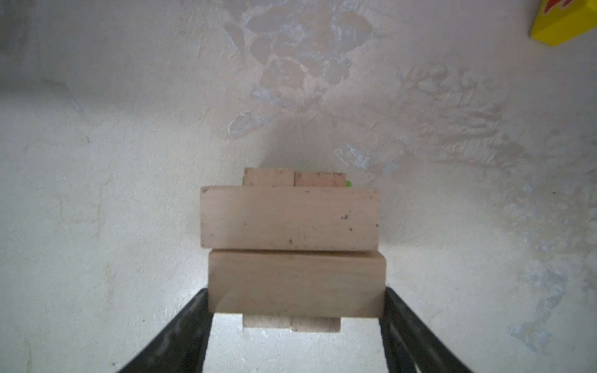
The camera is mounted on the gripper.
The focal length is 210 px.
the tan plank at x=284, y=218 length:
74 mm.
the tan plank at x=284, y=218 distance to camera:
87 mm.
